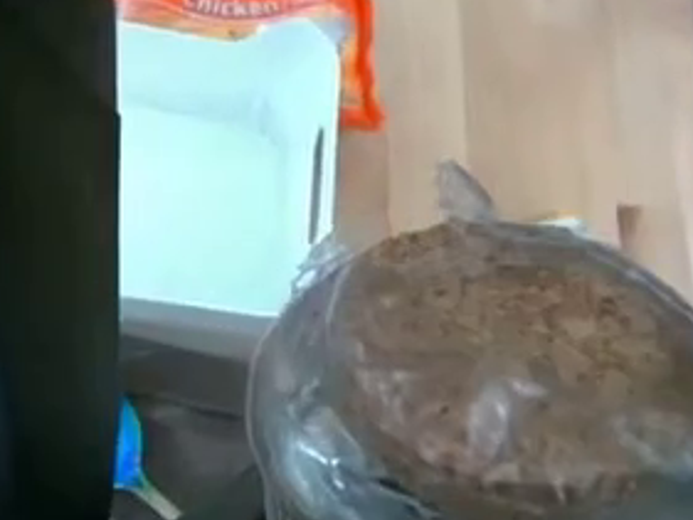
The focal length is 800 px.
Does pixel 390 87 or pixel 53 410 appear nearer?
pixel 53 410

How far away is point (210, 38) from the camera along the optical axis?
0.39 meters

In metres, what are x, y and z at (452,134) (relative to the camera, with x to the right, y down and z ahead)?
(0.060, -0.070, 0.460)

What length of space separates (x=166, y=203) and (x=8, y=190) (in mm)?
331

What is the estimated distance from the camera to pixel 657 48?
534 mm

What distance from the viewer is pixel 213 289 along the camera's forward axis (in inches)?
14.85

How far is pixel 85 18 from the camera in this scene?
85 millimetres

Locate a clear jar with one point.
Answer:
(496, 457)

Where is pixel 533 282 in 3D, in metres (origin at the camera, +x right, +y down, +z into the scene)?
(0.016, 0.002, 0.070)

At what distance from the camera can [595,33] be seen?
524 mm

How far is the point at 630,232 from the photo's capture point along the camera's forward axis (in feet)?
1.53

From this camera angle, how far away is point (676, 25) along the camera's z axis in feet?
1.80

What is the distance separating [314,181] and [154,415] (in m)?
0.12

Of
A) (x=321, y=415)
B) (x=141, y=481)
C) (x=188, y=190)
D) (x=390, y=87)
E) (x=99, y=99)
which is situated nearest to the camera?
(x=321, y=415)

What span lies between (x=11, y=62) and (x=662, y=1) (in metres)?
0.56

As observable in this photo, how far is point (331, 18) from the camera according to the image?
0.42 meters

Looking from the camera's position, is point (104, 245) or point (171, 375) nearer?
point (104, 245)
